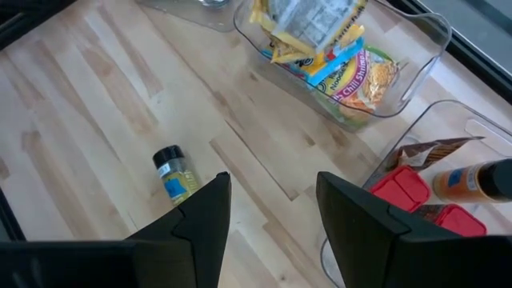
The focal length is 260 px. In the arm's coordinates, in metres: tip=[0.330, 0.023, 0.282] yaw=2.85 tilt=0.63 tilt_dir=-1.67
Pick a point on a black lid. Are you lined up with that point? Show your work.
Black lid: at (171, 152)
Going straight down, the gripper lands at: (288, 206)
Error right in the image ≈ -0.166 m
Error up in the image ≈ 0.074 m
Image right, in the arm's axes = (cos(yaw), sin(yaw)) = (cos(2.85), sin(2.85)) = (-0.958, 0.287)
Image up, in the arm's axes = (-sin(yaw), cos(yaw)) = (-0.287, -0.958)
Move = error right * image right + error up * image up = -0.166 * (-0.958, 0.287) + 0.074 * (-0.287, -0.958) = (0.138, -0.119) m
Goal = tip + move = (0.330, 0.023) + (0.138, -0.119) = (0.468, -0.096) m
Distance to move = sqrt(0.138^2 + (-0.119)^2) = 0.182 m
Lined up (within 0.02 m)? 0.182 >= 0.02, so no
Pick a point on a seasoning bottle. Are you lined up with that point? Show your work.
Seasoning bottle: at (177, 176)
Going straight down, the gripper lands at: (288, 206)
Error right in the image ≈ -0.155 m
Error up in the image ≈ 0.038 m
Image right, in the arm's axes = (cos(yaw), sin(yaw)) = (cos(2.85), sin(2.85)) = (-0.958, 0.287)
Image up, in the arm's axes = (-sin(yaw), cos(yaw)) = (-0.287, -0.958)
Move = error right * image right + error up * image up = -0.155 * (-0.958, 0.287) + 0.038 * (-0.287, -0.958) = (0.138, -0.081) m
Goal = tip + move = (0.330, 0.023) + (0.138, -0.081) = (0.468, -0.058) m
Distance to move = sqrt(0.138^2 + (-0.081)^2) = 0.160 m
Lined up (within 0.02 m)? 0.160 >= 0.02, so no
